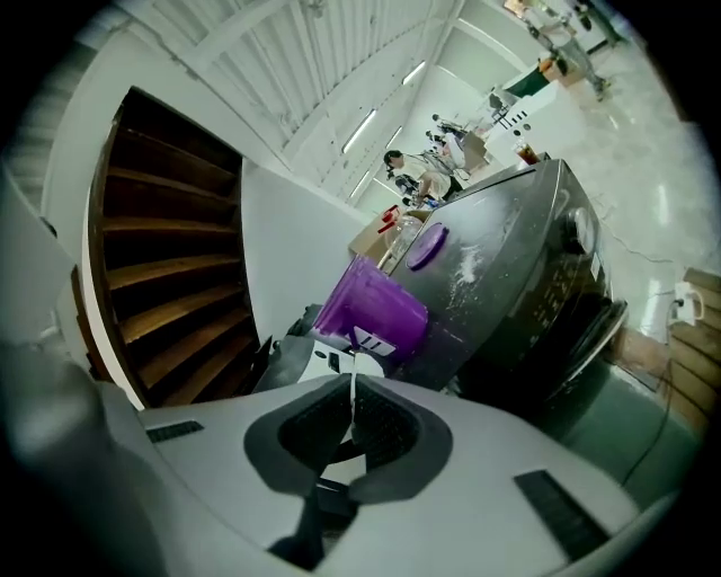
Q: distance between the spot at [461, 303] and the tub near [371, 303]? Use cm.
I'd say 13.4 cm.

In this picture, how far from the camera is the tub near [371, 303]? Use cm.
That's 25.0 cm.

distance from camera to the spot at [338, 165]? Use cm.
Its depth is about 330.7 cm.

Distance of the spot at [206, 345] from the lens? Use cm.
98.6 cm.

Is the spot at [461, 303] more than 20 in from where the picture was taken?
no

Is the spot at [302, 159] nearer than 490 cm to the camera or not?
yes

